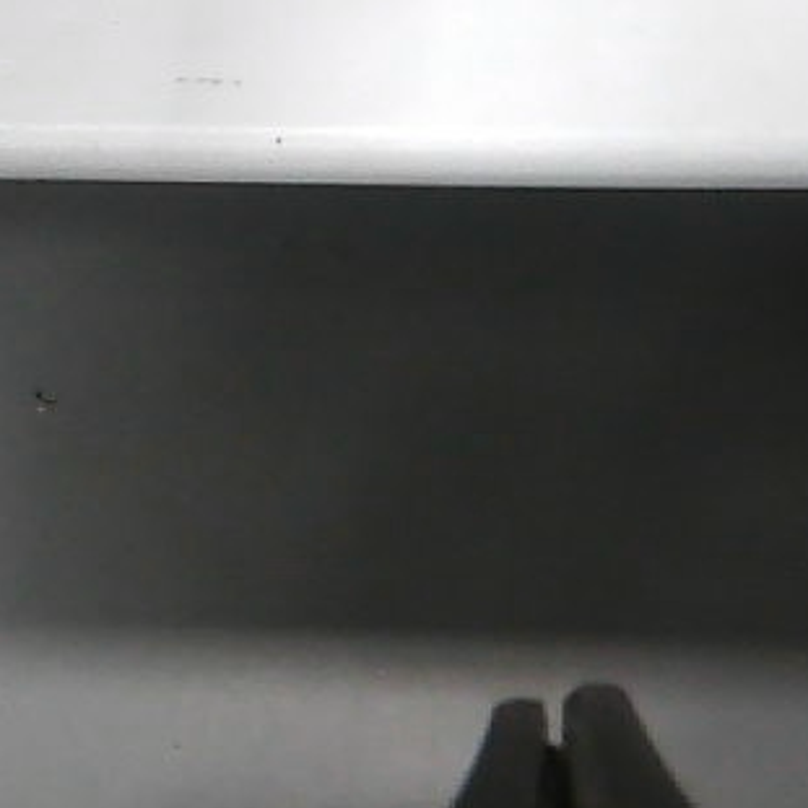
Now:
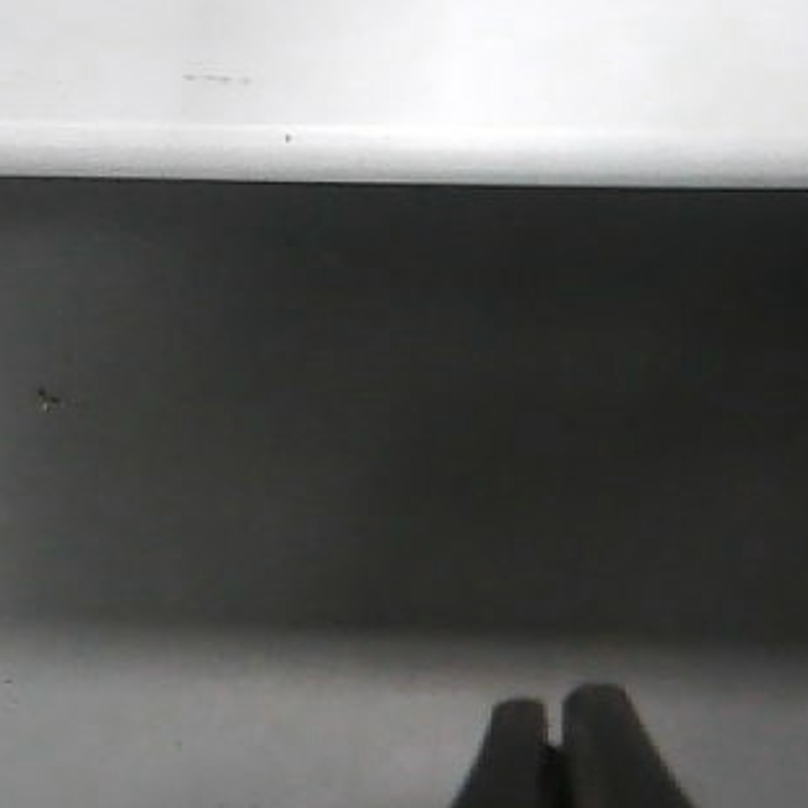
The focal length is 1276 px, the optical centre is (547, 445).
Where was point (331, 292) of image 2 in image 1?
[327, 293]
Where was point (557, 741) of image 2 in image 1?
on the gripper
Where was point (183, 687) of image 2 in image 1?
[180, 688]
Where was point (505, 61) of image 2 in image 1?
[496, 61]
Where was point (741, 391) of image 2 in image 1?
[738, 390]
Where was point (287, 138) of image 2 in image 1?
[278, 140]
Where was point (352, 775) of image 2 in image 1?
[350, 776]
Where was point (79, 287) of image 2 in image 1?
[75, 288]
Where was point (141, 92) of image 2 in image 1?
[132, 94]
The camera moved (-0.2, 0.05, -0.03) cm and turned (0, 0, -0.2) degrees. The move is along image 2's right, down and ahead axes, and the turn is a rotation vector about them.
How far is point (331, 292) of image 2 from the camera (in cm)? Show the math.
Match in image 1: (327, 293)
Lens distortion: small
With the camera's turn undone = (327, 293) rotated by (0, 0, 0.2) degrees = (328, 292)
Shift in x = 328 - 331 = -3 px, too small to triangulate
Depth ≈ 116.2 cm
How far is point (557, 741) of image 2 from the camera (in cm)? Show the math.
Match in image 1: it moves with the camera, so can't triangulate
Depth ≈ 10.1 cm
